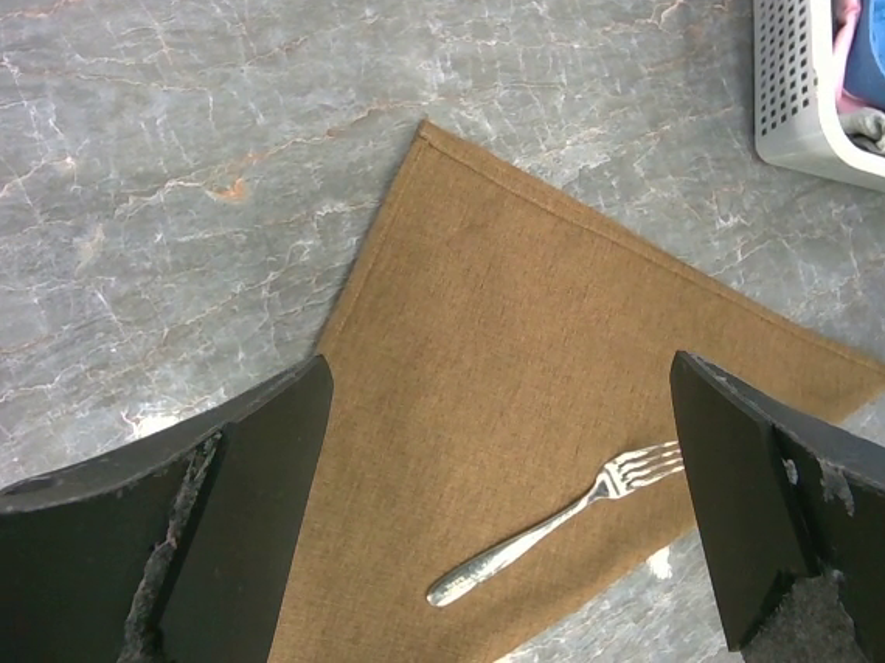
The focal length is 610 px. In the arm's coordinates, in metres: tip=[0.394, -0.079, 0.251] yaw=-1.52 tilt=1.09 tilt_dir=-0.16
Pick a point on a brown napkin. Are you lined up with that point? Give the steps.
Brown napkin: at (505, 333)
Spot straight below the gripper: (358, 385)
Gap right in the picture ≈ 0.095 m
Gap up in the picture ≈ 0.036 m
Picture right, in the arm's axes = (cos(yaw), sin(yaw)) = (cos(-1.52), sin(-1.52)) = (0.051, -0.999)
Picture up, in the arm's axes = (-sin(yaw), cos(yaw)) = (0.999, 0.051)
Move = gap right × picture right + gap up × picture up = 0.095 × (0.051, -0.999) + 0.036 × (0.999, 0.051) = (0.041, -0.093) m
New position = tip + move = (0.394, -0.079) + (0.041, -0.093) = (0.435, -0.172) m
Length of the move = √(0.041² + (-0.093)²) = 0.102 m
Lined up (within 0.02 m)? 0.102 ≥ 0.02, so no
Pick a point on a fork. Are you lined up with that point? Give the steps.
Fork: at (632, 469)
Spot straight below the gripper: (358, 385)
Gap right in the picture ≈ 0.195 m
Gap up in the picture ≈ -0.058 m
Picture right, in the arm's axes = (cos(yaw), sin(yaw)) = (cos(-1.52), sin(-1.52)) = (0.051, -0.999)
Picture up, in the arm's axes = (-sin(yaw), cos(yaw)) = (0.999, 0.051)
Move = gap right × picture right + gap up × picture up = 0.195 × (0.051, -0.999) + (-0.058) × (0.999, 0.051) = (-0.048, -0.198) m
New position = tip + move = (0.394, -0.079) + (-0.048, -0.198) = (0.346, -0.277) m
Length of the move = √((-0.048)² + (-0.198)²) = 0.204 m
Lined up (within 0.02 m)? 0.204 ≥ 0.02, so no
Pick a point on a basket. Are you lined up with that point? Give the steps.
Basket: at (798, 128)
Spot straight below the gripper: (358, 385)
Gap right in the picture ≈ 0.295 m
Gap up in the picture ≈ 0.184 m
Picture right, in the arm's axes = (cos(yaw), sin(yaw)) = (cos(-1.52), sin(-1.52)) = (0.051, -0.999)
Picture up, in the arm's axes = (-sin(yaw), cos(yaw)) = (0.999, 0.051)
Move = gap right × picture right + gap up × picture up = 0.295 × (0.051, -0.999) + 0.184 × (0.999, 0.051) = (0.199, -0.285) m
New position = tip + move = (0.394, -0.079) + (0.199, -0.285) = (0.593, -0.364) m
Length of the move = √(0.199² + (-0.285)²) = 0.348 m
Lined up (within 0.02 m)? 0.348 ≥ 0.02, so no
